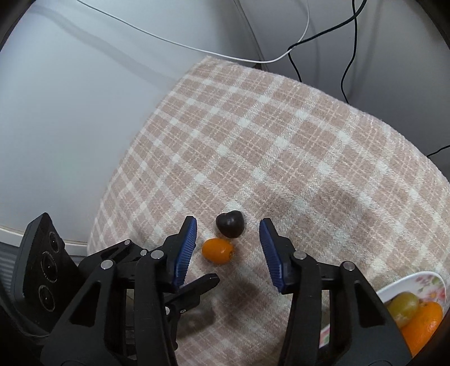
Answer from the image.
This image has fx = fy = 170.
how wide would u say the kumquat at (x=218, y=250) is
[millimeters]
28 millimeters.
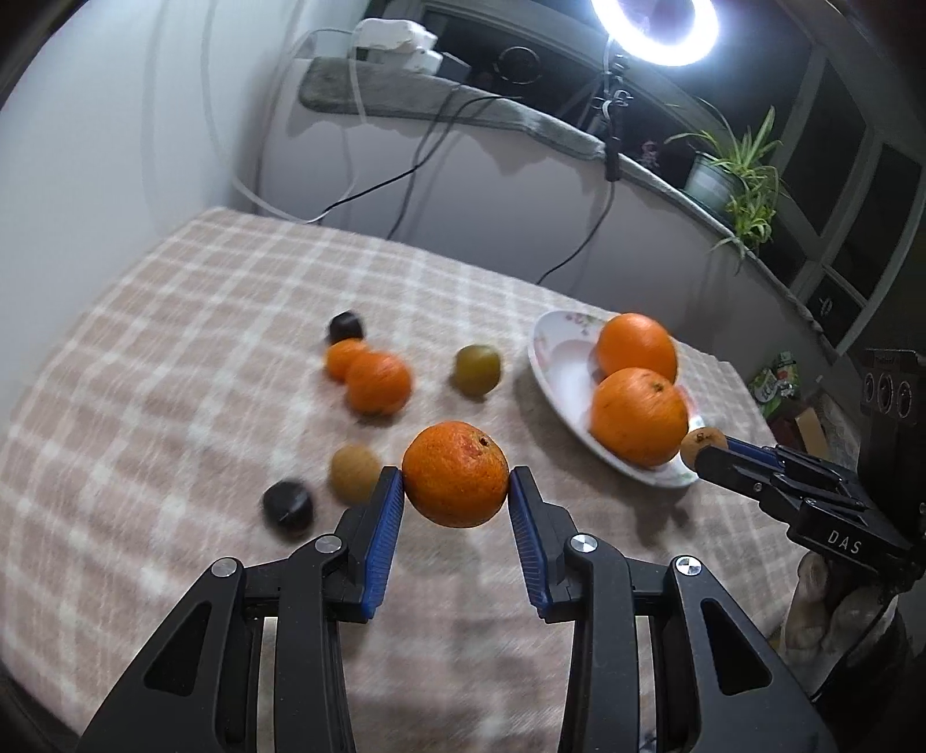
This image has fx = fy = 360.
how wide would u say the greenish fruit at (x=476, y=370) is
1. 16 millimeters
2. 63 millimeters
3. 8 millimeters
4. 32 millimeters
4
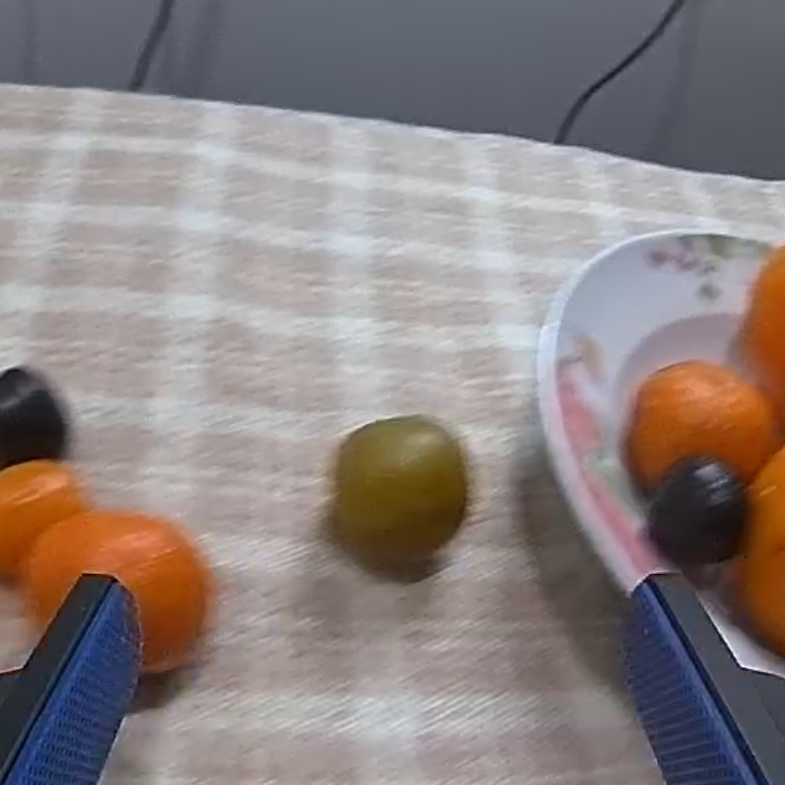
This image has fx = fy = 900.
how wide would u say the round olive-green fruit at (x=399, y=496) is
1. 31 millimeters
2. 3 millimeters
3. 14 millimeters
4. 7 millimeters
1
